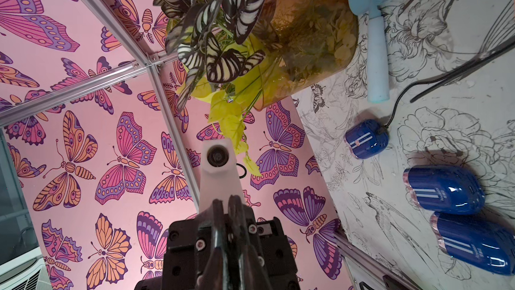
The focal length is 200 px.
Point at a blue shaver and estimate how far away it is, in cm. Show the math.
Location: (445, 189)
Opposite edges: (442, 211), (445, 165)
Span in pixels = √((445 - 442)² + (211 - 165)²) = 46 px
True span ≈ 5.5 cm
Depth = focal length × true span / span in pixels = 200 × 5.5 / 46 = 23.9 cm
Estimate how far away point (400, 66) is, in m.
0.262
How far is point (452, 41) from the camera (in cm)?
20.2
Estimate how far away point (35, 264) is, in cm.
173.9
